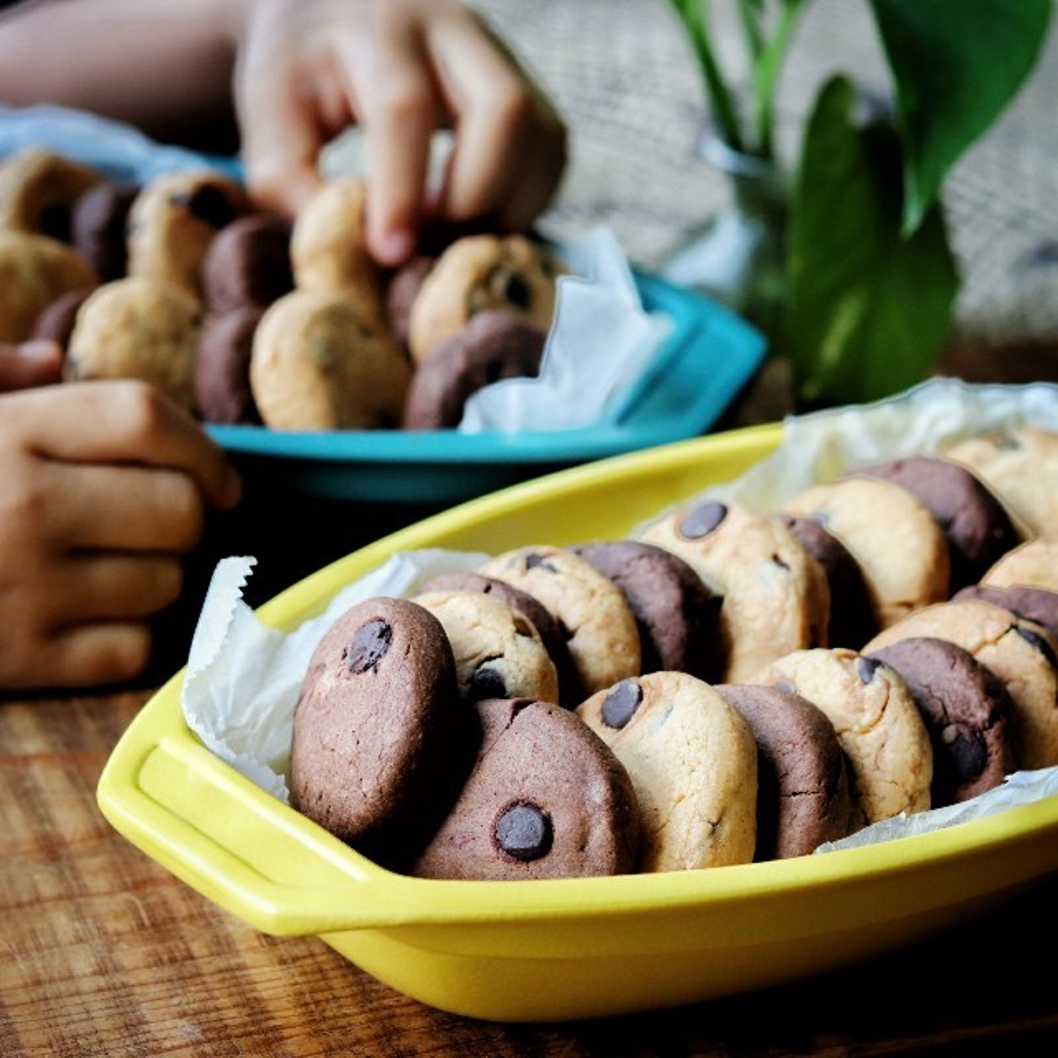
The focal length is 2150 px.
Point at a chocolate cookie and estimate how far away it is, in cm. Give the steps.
Location: (379, 731)
Endpoints: (376, 857), (386, 599)
Size in pixels = sqrt((386 - 376)^2 + (857 - 599)^2) = 258 px
Actual size ≈ 5.1 cm
Depth = focal length * actual size / size in pixels = 2150 * 5.1 / 258 = 42.5 cm
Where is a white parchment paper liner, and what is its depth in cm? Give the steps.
Location: (581, 347)
Endpoints: (518, 430), (630, 271)
Size in pixels = sqrt((630 - 518)^2 + (430 - 271)^2) = 194 px
Actual size ≈ 5.6 cm
Depth = focal length * actual size / size in pixels = 2150 * 5.6 / 194 = 62.1 cm
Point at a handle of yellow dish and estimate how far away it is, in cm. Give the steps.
Location: (243, 840)
Endpoints: (108, 764), (419, 916)
Size in pixels = sqrt((419 - 108)^2 + (916 - 764)^2) = 346 px
Actual size ≈ 6.5 cm
Depth = focal length * actual size / size in pixels = 2150 * 6.5 / 346 = 40.4 cm
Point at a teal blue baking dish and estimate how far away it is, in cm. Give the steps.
Location: (521, 457)
Endpoints: (243, 467), (764, 352)
Size in pixels = sqrt((764 - 243)^2 + (467 - 352)^2) = 534 px
Actual size ≈ 14.5 cm
Depth = focal length * actual size / size in pixels = 2150 * 14.5 / 534 = 58.4 cm
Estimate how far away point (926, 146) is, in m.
0.642
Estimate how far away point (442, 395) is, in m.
0.604
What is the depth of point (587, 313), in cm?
62.7
